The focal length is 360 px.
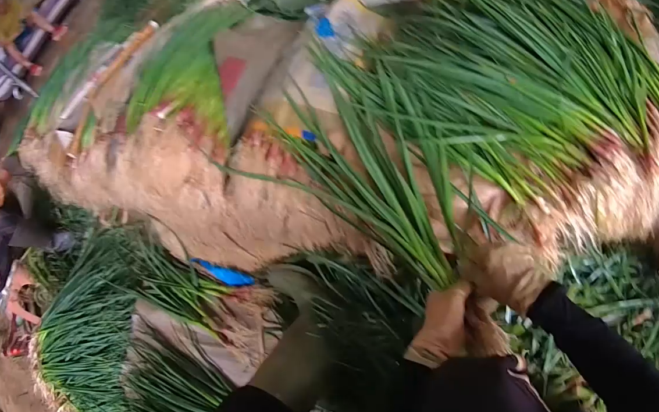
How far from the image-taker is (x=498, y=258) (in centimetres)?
40.7

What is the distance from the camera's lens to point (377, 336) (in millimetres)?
627

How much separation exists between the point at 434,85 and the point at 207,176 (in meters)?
0.477

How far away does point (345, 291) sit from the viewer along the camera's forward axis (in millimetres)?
747

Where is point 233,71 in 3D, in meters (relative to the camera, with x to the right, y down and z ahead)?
(-0.226, -0.296, 0.747)

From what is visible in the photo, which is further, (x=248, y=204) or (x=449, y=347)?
(x=248, y=204)

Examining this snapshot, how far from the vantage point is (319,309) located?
0.724m

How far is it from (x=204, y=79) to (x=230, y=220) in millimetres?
317

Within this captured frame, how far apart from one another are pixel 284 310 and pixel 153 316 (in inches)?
17.63

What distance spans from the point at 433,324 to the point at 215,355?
0.700 meters

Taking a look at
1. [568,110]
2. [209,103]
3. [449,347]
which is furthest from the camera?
[209,103]

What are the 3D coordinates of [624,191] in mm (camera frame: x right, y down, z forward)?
(473, -18, 433)

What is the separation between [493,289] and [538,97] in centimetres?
34.0

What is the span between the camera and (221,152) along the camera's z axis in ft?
2.315

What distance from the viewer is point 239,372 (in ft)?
2.732

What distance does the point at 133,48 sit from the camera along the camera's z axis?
103.4cm

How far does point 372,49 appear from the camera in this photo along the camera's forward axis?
0.724 metres

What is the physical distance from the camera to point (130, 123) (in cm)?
70.9

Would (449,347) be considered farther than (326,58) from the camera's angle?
No

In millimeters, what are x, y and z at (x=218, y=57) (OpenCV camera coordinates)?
(-274, -339, 765)

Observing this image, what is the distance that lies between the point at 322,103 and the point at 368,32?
21.6 cm

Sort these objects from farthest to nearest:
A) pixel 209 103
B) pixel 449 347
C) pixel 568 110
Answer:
pixel 209 103 > pixel 568 110 > pixel 449 347

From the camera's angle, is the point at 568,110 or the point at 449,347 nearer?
the point at 449,347
